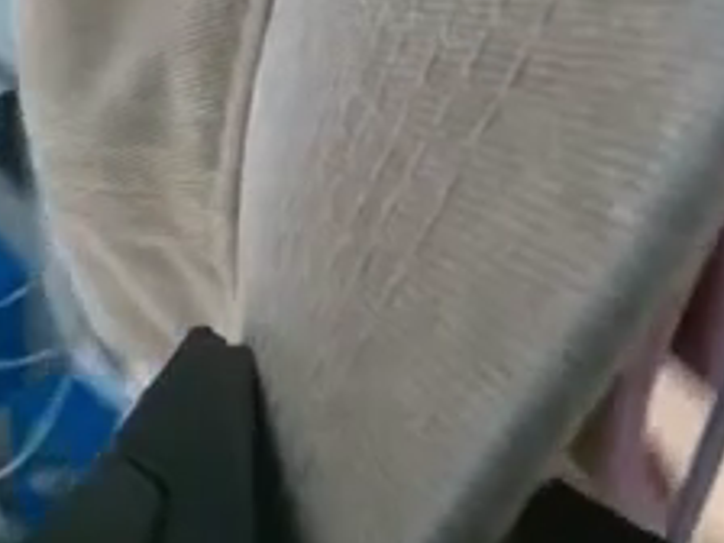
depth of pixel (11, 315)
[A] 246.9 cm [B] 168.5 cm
A
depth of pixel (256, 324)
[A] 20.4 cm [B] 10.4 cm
B
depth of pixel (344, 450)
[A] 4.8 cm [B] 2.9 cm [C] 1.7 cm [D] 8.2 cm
D
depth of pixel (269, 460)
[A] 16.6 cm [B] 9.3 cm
B
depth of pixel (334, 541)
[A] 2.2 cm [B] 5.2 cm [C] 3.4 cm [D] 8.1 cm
D
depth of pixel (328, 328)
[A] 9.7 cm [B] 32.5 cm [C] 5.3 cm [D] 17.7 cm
A
